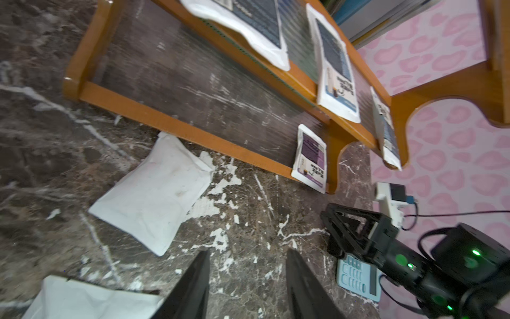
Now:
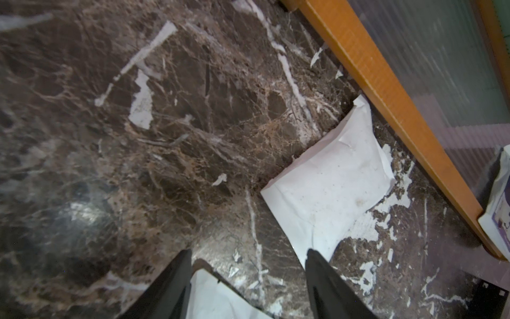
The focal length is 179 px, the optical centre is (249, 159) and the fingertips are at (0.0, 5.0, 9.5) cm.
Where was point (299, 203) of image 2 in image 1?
[125, 208]
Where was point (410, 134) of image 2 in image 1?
[202, 143]
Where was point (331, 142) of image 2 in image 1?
[143, 164]
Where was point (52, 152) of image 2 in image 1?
out of view
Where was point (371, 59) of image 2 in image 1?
[146, 113]
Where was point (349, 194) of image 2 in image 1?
[167, 191]
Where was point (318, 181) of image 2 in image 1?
[136, 191]
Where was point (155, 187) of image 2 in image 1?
out of view
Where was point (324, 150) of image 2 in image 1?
[137, 170]
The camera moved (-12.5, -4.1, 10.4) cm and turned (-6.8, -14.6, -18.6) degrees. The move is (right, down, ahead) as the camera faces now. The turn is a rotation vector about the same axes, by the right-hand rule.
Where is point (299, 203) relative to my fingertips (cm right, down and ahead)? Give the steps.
Same point in image 1: (125, 208)
Lens distortion: small
With the camera's turn undone = (125, 208) rotated by (6.8, 14.6, 18.6) degrees = (180, 152)
Shift in x = 180 - 299 = -119 px
Pixels from centre = 180 - 249 = -69 px
Depth = (focal length * move right - pixels from centre * move ahead) / shift = (179 * (-12.5) - (-69) * 10.4) / (-119) = (-2237.5 - (-717.6)) / (-119) = -1519.9 / (-119) = 12.8 cm
Right of the camera = (x - centre x) * depth / focal length = (299 - 249) * 12.8 / 179 = 3.6 cm
Down from the camera = (y - centre y) * depth / focal length = (203 - 159) * 12.8 / 179 = 3.1 cm
From the fingertips = (right, down, depth) - fingertips = (3.6, 3.1, 12.8) - (0.0, 5.0, 9.5) = (3.6, -1.9, 3.3) cm
Would the fingertips close on that exact spot? no
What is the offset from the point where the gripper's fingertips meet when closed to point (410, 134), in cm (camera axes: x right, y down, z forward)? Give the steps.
Same point in image 1: (202, 143)
Lens distortion: small
With the camera's turn undone = (202, 143) rotated by (6.8, 14.6, 18.6) degrees = (258, 115)
Shift in x = 258 - 410 = -152 px
Pixels from centre = 258 - 249 = 9 px
Depth = (focal length * move right - pixels from centre * move ahead) / shift = (179 * (-12.5) - 9 * 10.4) / (-152) = (-2237.5 - 93.6) / (-152) = -2331.1 / (-152) = 15.3 cm
Right of the camera ~ 13.9 cm
Down from the camera ~ -2.0 cm
From the fingertips = (right, down, depth) - fingertips = (13.9, -2.0, 15.3) - (0.0, 5.0, 9.5) = (13.9, -7.0, 5.8) cm
Would the fingertips close on that exact spot? no
